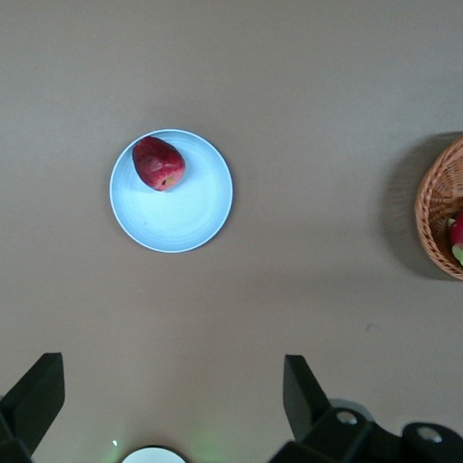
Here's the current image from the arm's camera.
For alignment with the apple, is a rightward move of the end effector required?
No
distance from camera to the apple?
53.8 centimetres
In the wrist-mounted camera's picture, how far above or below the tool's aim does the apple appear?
Up 13.1 centimetres
